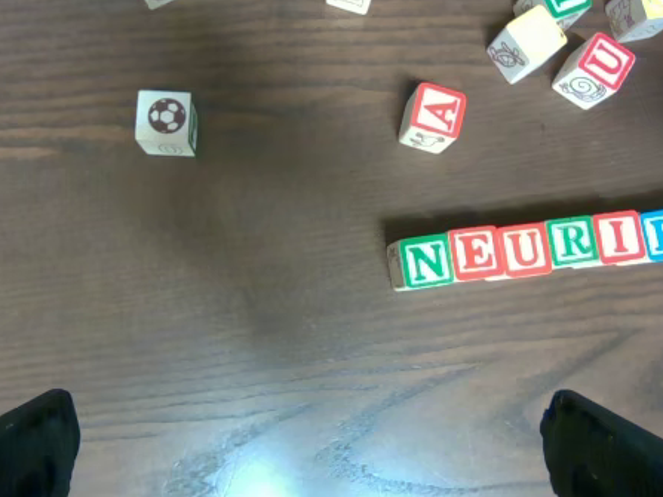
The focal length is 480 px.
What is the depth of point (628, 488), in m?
0.068
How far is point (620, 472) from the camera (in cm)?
6.9
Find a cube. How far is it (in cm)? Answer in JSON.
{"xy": [531, 39], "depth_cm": 29.4}
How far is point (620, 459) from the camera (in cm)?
7.0
